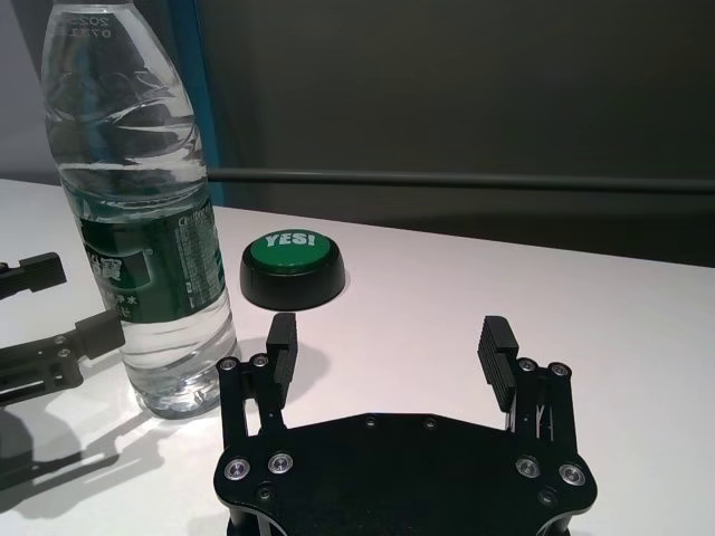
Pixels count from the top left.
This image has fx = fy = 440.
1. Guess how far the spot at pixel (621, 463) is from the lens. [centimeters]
22.6
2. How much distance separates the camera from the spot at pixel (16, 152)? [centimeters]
61.1
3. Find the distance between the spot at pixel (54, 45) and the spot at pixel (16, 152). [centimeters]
59.1
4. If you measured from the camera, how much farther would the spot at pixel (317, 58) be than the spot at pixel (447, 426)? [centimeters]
73.6
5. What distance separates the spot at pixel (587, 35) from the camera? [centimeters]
76.3
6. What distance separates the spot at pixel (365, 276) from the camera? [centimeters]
38.5
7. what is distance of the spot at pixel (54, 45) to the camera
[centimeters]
15.9
